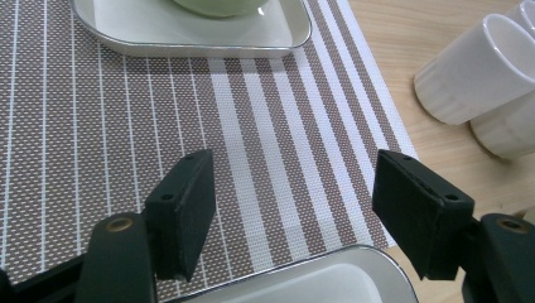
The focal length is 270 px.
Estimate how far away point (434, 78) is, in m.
0.222
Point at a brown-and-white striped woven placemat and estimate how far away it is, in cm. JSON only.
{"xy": [106, 112], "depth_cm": 14.8}
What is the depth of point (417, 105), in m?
0.240
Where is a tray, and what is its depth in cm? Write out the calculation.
Location: (144, 28)
Opposite edges: (87, 29), (311, 29)
Span in pixels = 311 - 87 = 224 px
True span ≈ 14.2 cm
Depth = focal length · true span / span in pixels = 270 · 14.2 / 224 = 17.1 cm
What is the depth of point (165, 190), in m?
0.073
